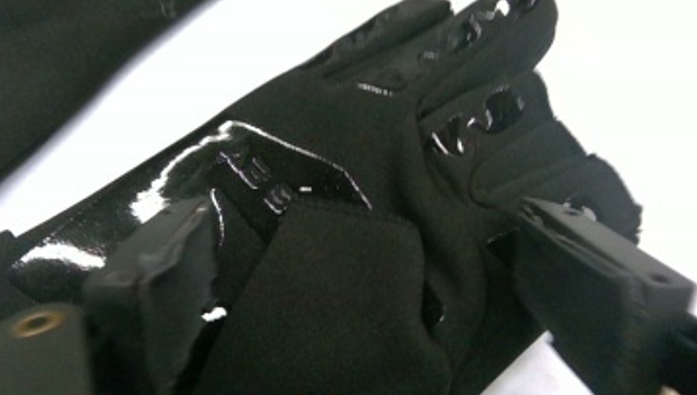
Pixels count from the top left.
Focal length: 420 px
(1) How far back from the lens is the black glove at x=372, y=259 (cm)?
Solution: 9.3
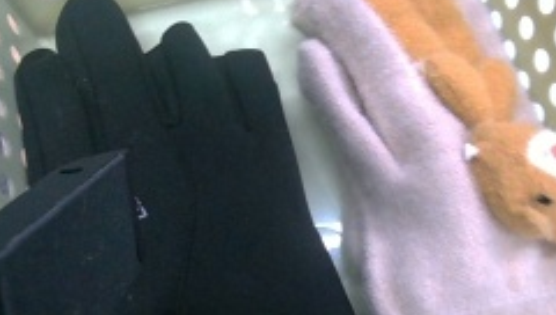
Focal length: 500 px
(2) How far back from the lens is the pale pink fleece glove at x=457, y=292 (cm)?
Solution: 14.2
